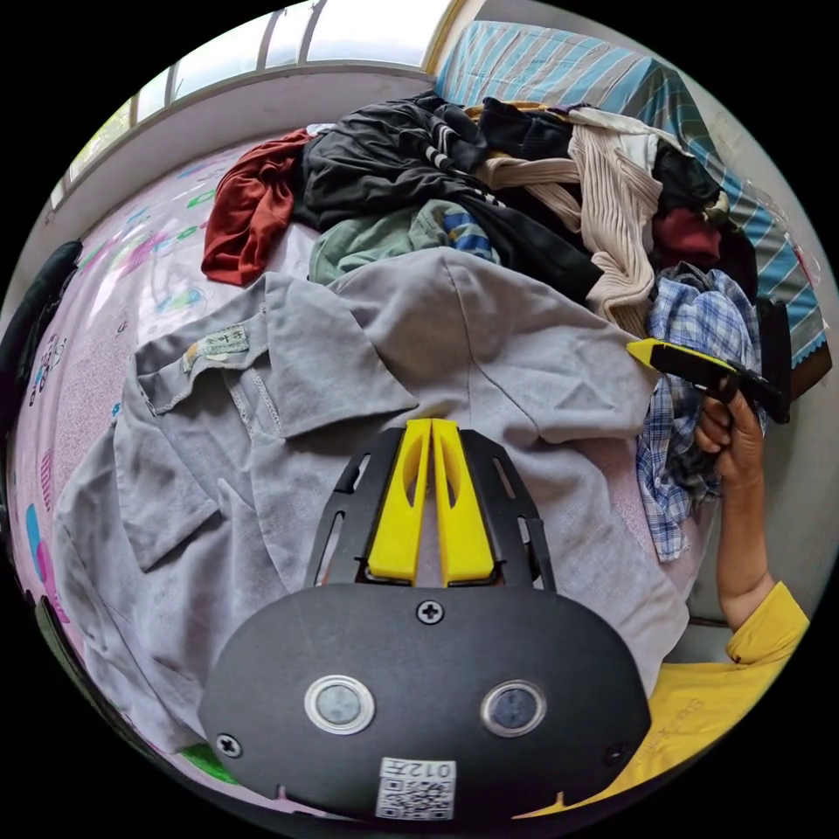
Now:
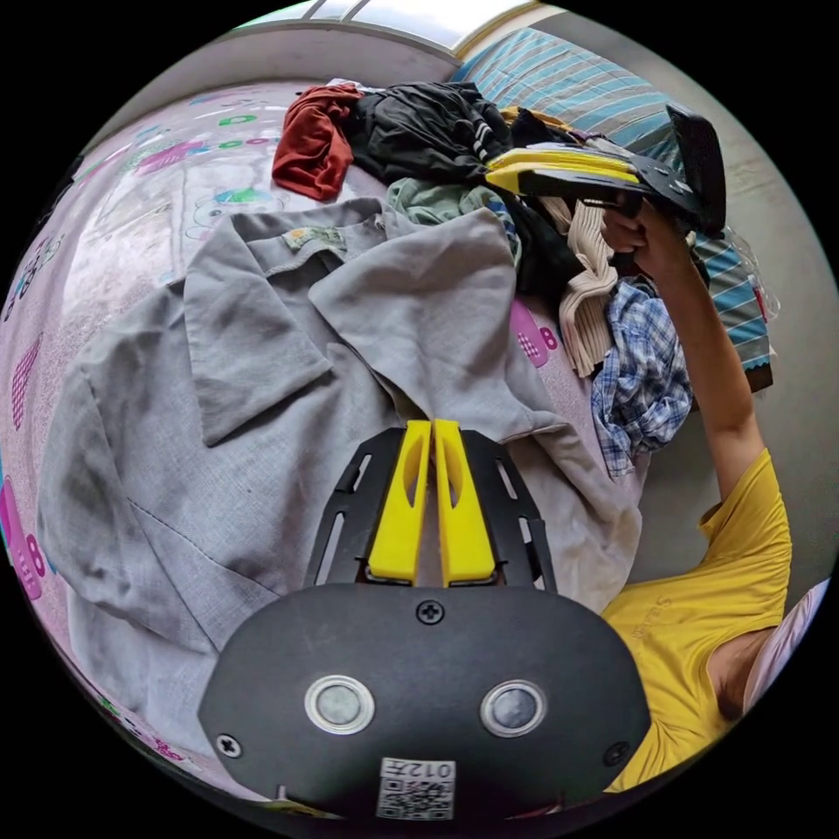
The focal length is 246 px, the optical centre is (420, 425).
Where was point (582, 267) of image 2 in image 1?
[599, 272]
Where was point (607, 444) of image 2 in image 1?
[657, 521]
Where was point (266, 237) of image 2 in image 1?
[173, 360]
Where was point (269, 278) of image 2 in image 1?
[172, 411]
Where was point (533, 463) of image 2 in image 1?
hidden
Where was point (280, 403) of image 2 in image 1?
[182, 544]
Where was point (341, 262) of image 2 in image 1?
[235, 369]
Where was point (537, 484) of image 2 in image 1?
hidden
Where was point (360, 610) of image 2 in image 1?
on the gripper
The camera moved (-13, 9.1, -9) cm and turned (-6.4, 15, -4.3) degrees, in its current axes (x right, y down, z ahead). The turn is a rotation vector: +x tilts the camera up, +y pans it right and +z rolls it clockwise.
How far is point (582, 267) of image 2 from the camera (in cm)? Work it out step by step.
Same point in image 1: (599, 272)
Lens distortion: too large to triangulate
Estimated depth ≈ 34.5 cm
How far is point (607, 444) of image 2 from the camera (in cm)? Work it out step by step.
Same point in image 1: (657, 521)
Lens distortion: too large to triangulate
Estimated depth ≈ 41.9 cm
